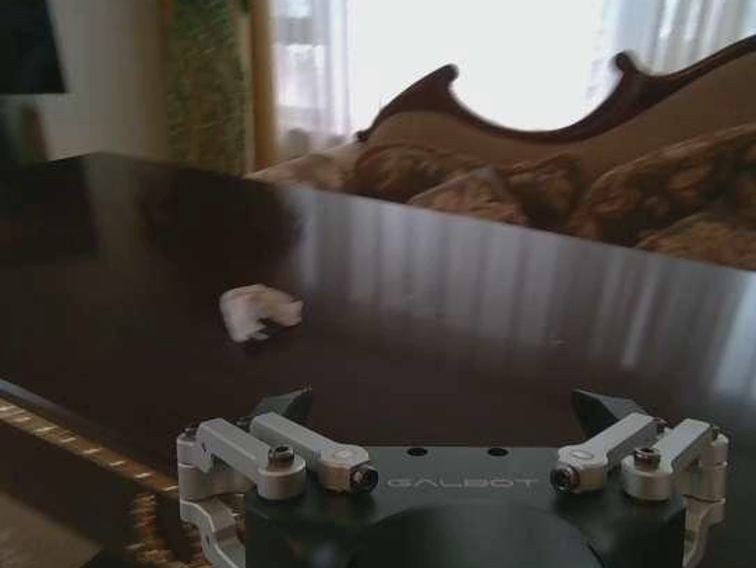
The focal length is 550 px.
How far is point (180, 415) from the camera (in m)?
0.313
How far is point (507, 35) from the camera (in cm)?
223.7
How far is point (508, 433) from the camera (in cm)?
31.5
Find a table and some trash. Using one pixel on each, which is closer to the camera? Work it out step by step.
Table: at (564, 314), depth ≈ 45.1 cm
Trash: at (258, 310), depth ≈ 39.8 cm
Comparison: 39.8 < 45.1
Closer to the camera: trash
